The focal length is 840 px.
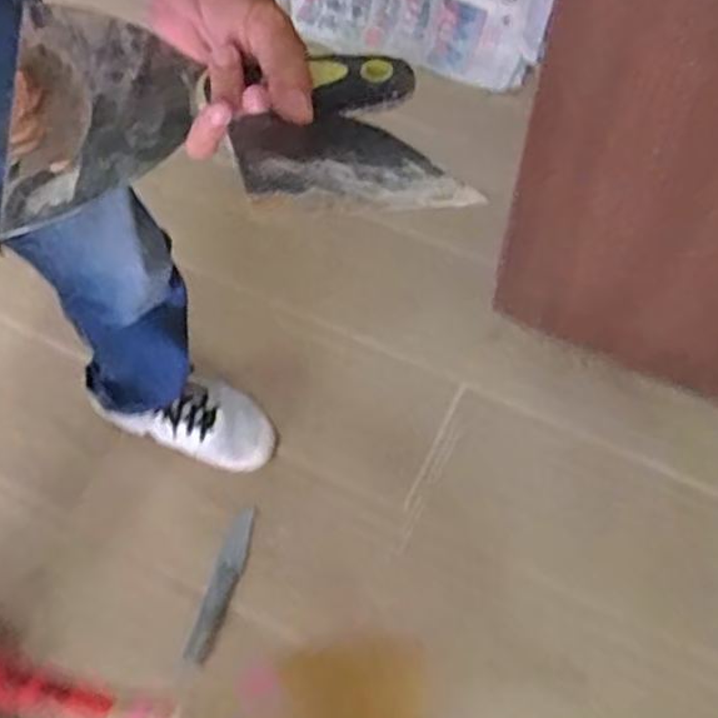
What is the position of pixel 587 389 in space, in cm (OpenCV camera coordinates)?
(32.1, 4.2, 119.6)

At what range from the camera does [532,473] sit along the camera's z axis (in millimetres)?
1128

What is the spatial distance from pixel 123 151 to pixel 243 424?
72.1 centimetres

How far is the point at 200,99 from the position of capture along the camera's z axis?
421 millimetres

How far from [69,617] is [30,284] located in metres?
0.495

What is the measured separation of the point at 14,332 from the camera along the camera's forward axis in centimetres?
123.7

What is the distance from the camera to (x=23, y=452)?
116.4 centimetres

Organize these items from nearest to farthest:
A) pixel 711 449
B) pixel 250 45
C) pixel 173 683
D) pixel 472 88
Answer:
pixel 250 45, pixel 173 683, pixel 711 449, pixel 472 88

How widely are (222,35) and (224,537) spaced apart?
792 mm

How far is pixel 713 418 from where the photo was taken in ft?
3.831

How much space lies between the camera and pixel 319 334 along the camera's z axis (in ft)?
4.107

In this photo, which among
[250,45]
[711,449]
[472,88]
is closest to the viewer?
[250,45]

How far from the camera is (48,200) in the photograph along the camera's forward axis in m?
0.410

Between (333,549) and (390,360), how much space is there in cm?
29.9

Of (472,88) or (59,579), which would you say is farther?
(472,88)

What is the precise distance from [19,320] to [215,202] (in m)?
0.348

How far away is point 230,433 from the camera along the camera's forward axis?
43.40 inches

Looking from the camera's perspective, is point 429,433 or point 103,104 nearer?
point 103,104

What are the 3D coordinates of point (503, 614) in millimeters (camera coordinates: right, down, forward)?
(177, 314, 1053)

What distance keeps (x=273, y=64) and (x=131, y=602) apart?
0.839 m

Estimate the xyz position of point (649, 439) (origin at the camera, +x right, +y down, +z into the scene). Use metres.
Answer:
(0.392, 0.108, 1.154)

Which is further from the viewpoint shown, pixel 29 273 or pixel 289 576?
pixel 29 273

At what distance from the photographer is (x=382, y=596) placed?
1.065 metres
